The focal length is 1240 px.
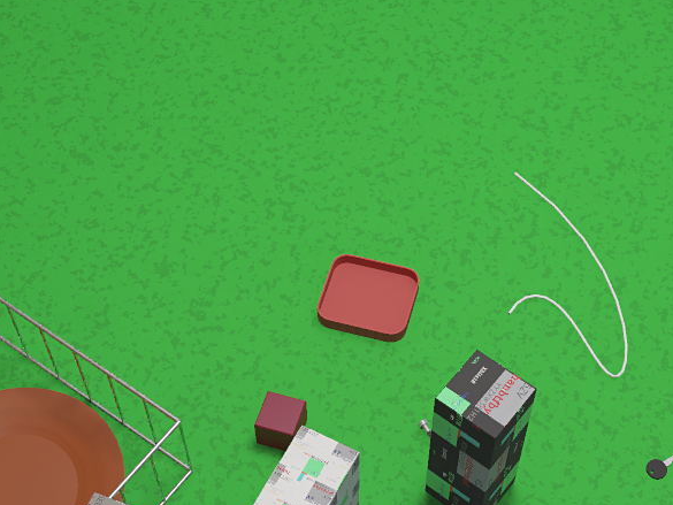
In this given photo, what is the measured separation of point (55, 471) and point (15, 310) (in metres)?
0.184

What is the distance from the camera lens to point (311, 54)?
5.756ft

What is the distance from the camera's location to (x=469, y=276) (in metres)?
1.531

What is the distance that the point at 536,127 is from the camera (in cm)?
167.1

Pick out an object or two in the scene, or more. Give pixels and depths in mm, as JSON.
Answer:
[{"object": "tray", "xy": [368, 298], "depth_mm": 1510}, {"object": "cube", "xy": [280, 420], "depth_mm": 1368}, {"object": "box", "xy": [308, 498], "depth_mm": 1189}]

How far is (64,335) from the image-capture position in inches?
58.64

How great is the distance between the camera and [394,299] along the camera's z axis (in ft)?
4.950

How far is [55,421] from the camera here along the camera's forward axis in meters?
1.411

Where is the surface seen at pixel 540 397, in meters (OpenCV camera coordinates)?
(0.236, 0.168, 1.431)

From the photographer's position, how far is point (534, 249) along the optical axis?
5.097 ft

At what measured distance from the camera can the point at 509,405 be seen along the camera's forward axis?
1186mm

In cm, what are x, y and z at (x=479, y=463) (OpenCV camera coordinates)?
(14.1, 20.8, 122.4)
